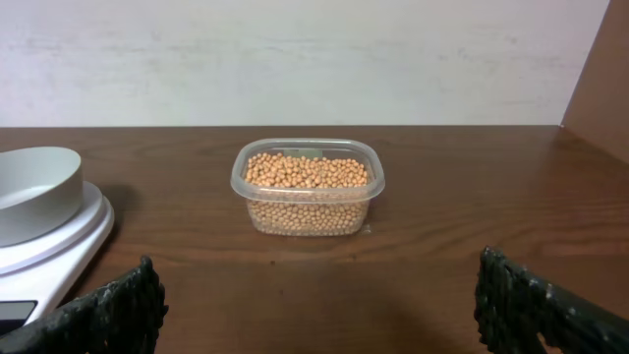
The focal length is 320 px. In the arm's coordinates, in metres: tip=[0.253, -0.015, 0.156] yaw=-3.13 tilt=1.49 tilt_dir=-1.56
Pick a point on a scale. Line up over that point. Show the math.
Scale: pixel (44, 262)
Going straight down, the gripper lands: below the picture
Error right in the picture ≈ -0.232 m
Error up in the picture ≈ 0.137 m
Picture right, in the arm's axes = (cos(yaw), sin(yaw)) = (cos(-3.13), sin(-3.13)) = (-1.000, -0.012)
Picture up, in the arm's axes = (-sin(yaw), cos(yaw)) = (0.012, -1.000)
Move = error right × picture right + error up × picture up = -0.232 × (-1.000, -0.012) + 0.137 × (0.012, -1.000) = (0.234, -0.134) m
Target = tip + move = (0.253, -0.015) + (0.234, -0.134) = (0.487, -0.149) m
Distance to move = √(0.234² + (-0.134)²) = 0.270 m
Lined up to begin with (within 0.02 m)? 0.270 ≥ 0.02, so no
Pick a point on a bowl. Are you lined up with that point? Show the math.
Bowl: pixel (40, 170)
Going straight down, the gripper lands: below the picture
Error right in the picture ≈ -0.278 m
Error up in the picture ≈ 0.218 m
Picture right, in the arm's axes = (cos(yaw), sin(yaw)) = (cos(-3.13), sin(-3.13)) = (-1.000, -0.012)
Picture up, in the arm's axes = (-sin(yaw), cos(yaw)) = (0.012, -1.000)
Move = error right × picture right + error up × picture up = -0.278 × (-1.000, -0.012) + 0.218 × (0.012, -1.000) = (0.281, -0.215) m
Target = tip + move = (0.253, -0.015) + (0.281, -0.215) = (0.534, -0.230) m
Distance to move = √(0.281² + (-0.215)²) = 0.354 m
Lined up (within 0.02 m)? 0.354 ≥ 0.02, so no
